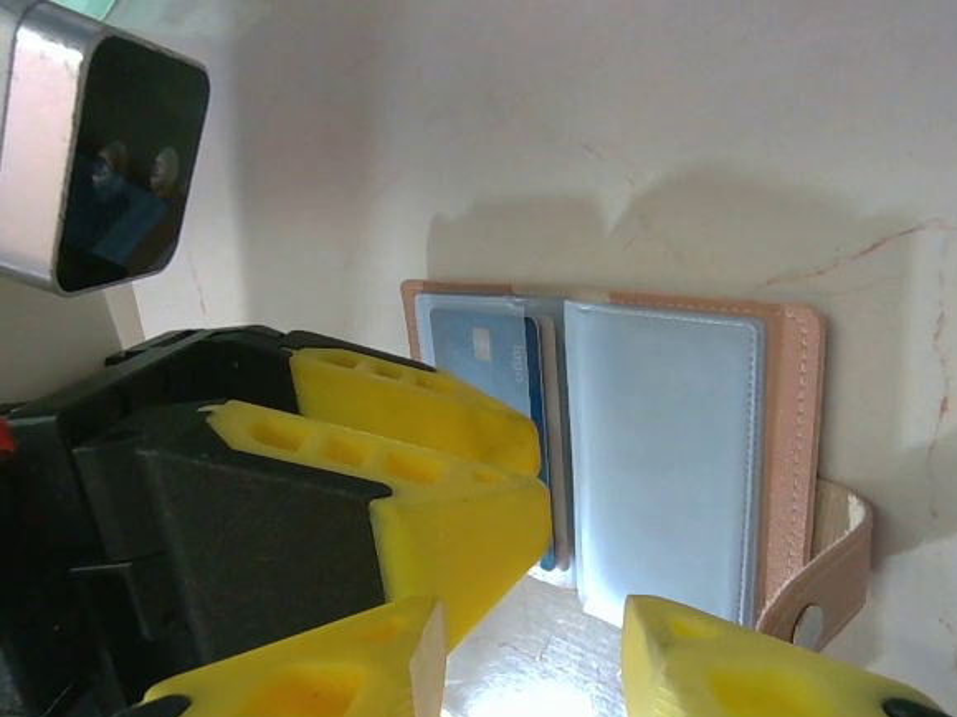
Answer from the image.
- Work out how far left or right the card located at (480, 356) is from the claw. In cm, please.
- left 1.8 cm
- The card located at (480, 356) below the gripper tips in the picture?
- no
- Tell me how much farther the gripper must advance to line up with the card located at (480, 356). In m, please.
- 0.132 m
